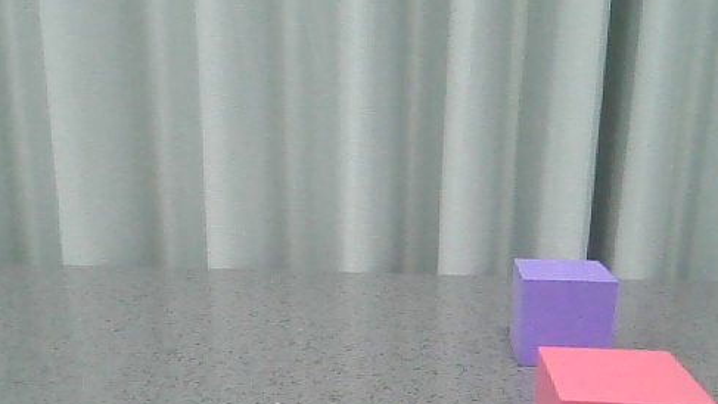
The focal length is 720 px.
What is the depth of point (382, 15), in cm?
67.2
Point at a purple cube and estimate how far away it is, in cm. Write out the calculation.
Position in the image: (562, 297)
Endpoints: (512, 312), (614, 312)
Size in the image = 614 - 512 = 102 px
Real size ≈ 6.5 cm
Depth = focal length · real size / size in the image = 720 · 6.5 / 102 = 45.9 cm
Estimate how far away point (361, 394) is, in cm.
43.0
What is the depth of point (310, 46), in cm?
69.2
